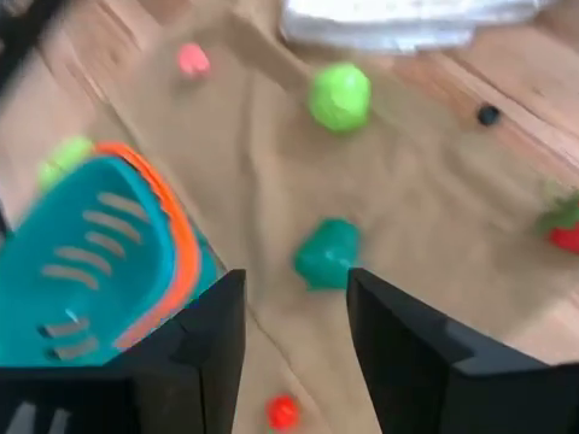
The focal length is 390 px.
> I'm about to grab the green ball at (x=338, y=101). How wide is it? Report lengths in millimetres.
Approx. 46mm
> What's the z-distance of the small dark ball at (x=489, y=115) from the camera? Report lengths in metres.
Approx. 0.27m
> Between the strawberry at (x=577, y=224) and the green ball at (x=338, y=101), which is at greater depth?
The green ball
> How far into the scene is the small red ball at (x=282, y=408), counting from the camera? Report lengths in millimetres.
Approx. 299mm
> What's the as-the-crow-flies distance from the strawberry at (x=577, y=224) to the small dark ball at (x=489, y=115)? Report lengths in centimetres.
Approx. 10cm
